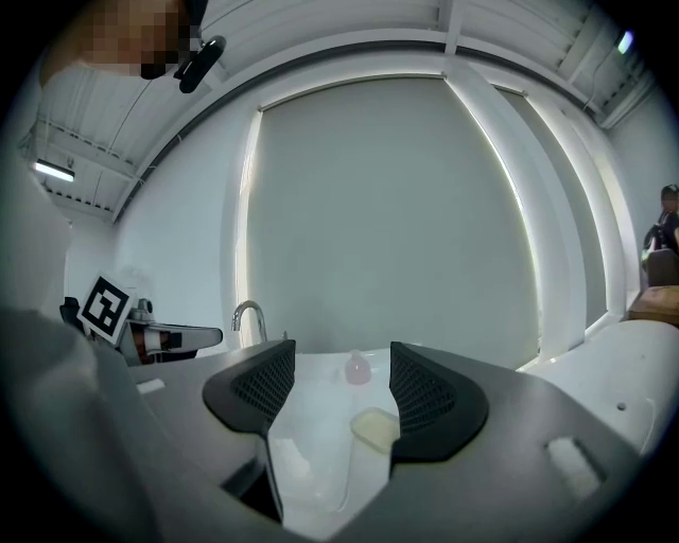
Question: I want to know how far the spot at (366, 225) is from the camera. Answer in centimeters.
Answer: 67.9

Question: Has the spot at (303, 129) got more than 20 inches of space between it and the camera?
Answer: Yes.

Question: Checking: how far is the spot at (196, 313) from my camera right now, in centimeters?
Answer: 64.1

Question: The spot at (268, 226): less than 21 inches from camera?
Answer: No.

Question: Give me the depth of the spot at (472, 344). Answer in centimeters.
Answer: 53.7

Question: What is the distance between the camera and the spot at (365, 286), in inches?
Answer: 25.6

